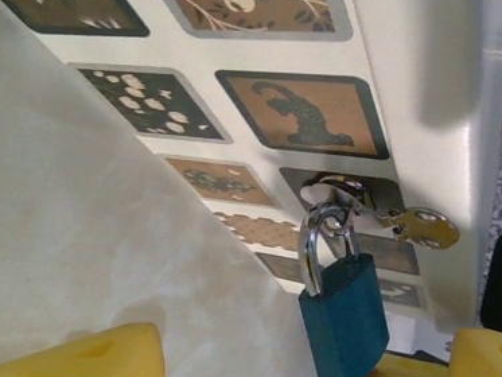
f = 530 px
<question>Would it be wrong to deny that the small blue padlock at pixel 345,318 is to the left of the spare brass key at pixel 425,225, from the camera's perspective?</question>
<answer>yes</answer>
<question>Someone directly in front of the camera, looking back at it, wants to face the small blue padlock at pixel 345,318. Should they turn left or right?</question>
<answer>left</answer>
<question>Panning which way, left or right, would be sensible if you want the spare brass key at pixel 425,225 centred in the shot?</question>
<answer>right</answer>
